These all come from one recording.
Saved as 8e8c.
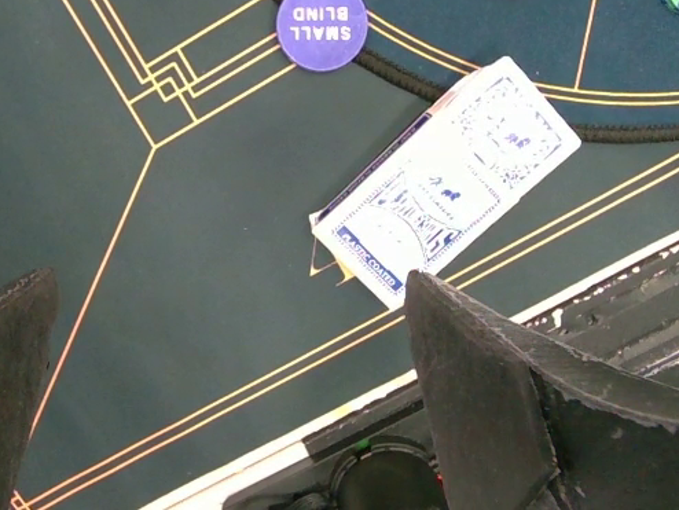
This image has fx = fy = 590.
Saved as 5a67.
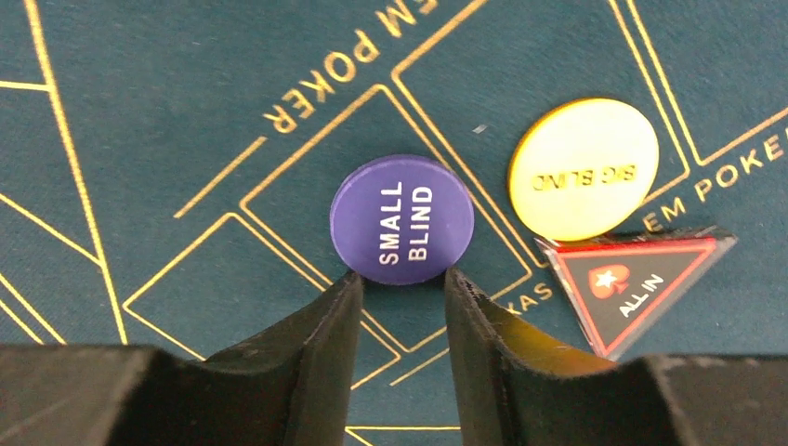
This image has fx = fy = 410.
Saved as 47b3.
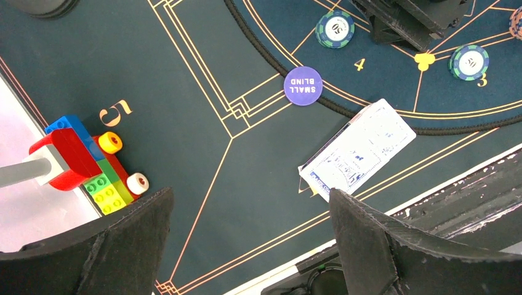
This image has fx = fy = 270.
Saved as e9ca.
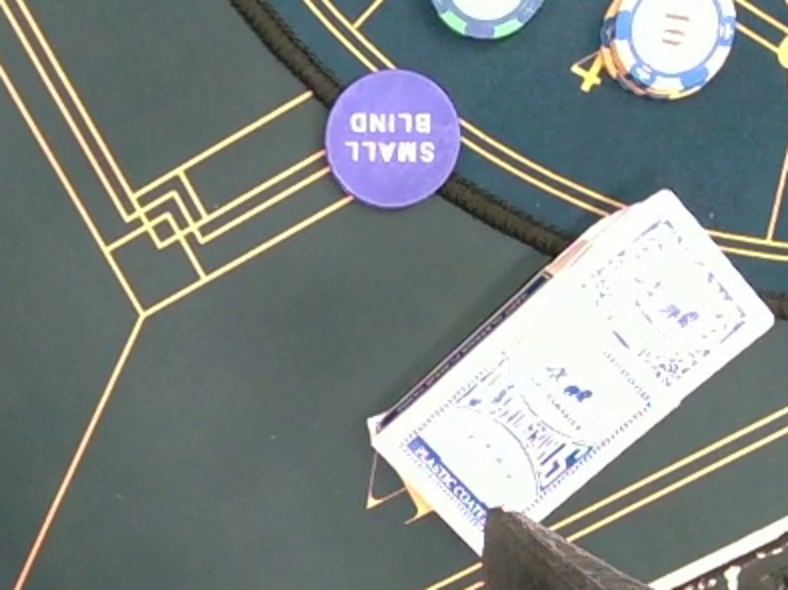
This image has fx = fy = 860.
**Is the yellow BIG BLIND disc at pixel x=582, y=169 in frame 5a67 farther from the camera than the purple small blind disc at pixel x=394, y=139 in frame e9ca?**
No

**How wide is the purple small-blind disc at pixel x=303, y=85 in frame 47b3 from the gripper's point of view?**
4.7 centimetres

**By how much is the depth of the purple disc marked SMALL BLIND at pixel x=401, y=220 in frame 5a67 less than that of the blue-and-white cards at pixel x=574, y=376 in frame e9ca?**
17.4 centimetres

